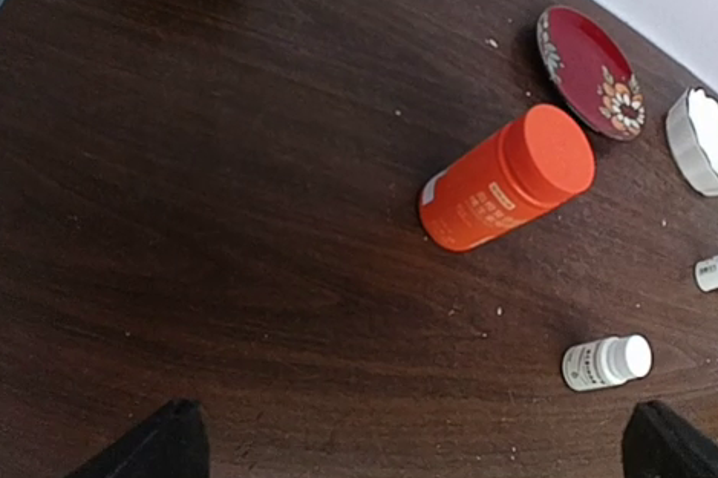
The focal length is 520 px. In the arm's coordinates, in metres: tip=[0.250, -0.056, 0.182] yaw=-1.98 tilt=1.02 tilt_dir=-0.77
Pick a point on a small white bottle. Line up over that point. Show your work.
Small white bottle: at (607, 362)
Going straight down, the gripper lands at: (240, 423)
Gap right in the image ≈ 0.222 m
Gap up in the image ≈ 0.041 m
Image right, in the arm's axes = (cos(yaw), sin(yaw)) = (cos(-1.98), sin(-1.98)) = (-0.398, -0.917)
Image up, in the arm's axes = (-sin(yaw), cos(yaw)) = (0.917, -0.398)
Move = gap right × image right + gap up × image up = 0.222 × (-0.398, -0.917) + 0.041 × (0.917, -0.398) = (-0.051, -0.220) m
New position = tip + move = (0.250, -0.056) + (-0.051, -0.220) = (0.199, -0.276) m
Distance to move = √((-0.051)² + (-0.220)²) = 0.226 m
Lined up to begin with (within 0.02 m)? 0.226 ≥ 0.02, so no
